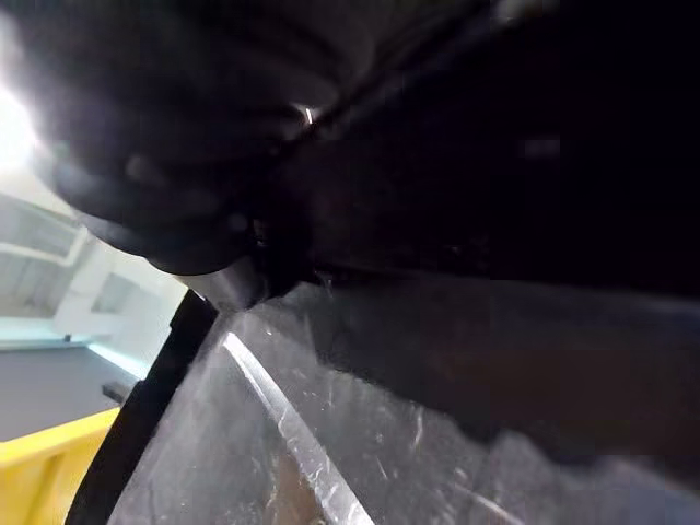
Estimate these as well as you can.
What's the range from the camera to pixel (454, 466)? about 65 mm
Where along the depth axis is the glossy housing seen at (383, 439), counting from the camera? about 77 mm
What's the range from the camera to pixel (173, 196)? about 61 mm
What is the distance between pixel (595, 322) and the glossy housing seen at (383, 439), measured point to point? about 50 mm
